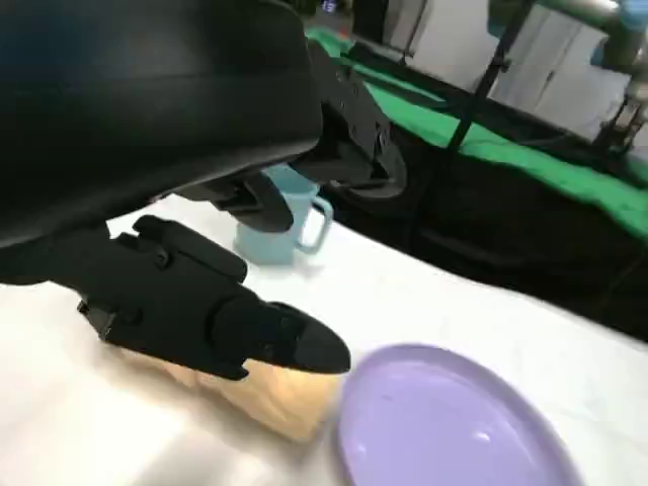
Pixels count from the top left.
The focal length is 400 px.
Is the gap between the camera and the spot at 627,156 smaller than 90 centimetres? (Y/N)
N.
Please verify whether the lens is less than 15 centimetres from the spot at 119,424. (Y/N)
N.
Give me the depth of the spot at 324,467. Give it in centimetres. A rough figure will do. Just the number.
28
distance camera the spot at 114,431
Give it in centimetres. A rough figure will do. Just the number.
26
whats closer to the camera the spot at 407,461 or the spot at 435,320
spot at 407,461
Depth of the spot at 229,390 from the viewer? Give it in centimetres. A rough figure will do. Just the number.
28
